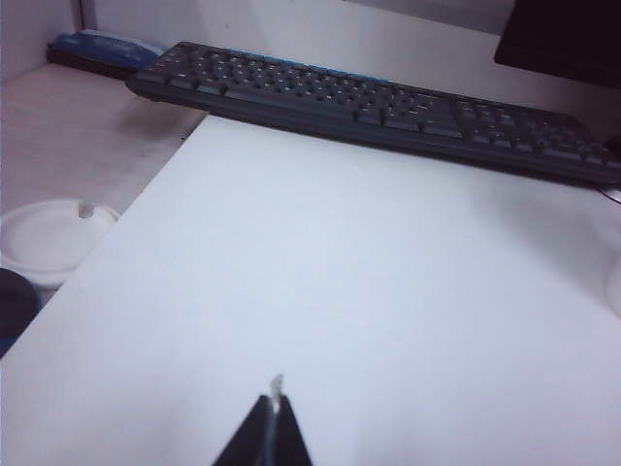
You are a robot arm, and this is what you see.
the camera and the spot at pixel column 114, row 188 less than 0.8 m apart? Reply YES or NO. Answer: YES
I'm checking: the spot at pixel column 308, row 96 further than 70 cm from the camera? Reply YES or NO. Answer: NO
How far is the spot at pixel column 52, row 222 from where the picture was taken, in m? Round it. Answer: about 0.32 m
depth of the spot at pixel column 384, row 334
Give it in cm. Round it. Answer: about 22 cm
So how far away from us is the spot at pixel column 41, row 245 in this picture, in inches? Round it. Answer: about 12 in
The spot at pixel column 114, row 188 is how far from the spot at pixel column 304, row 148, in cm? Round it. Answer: about 16 cm
